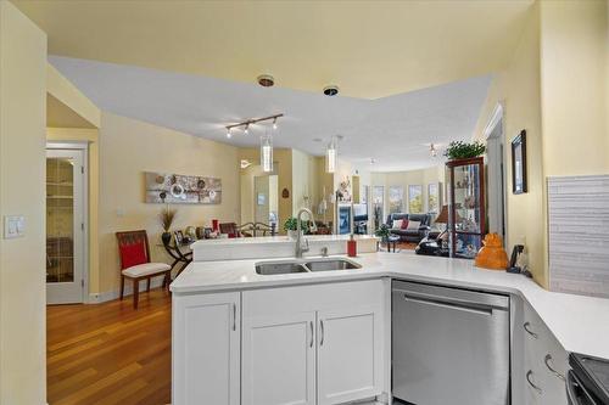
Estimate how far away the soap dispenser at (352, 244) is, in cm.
231.5
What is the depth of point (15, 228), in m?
1.48
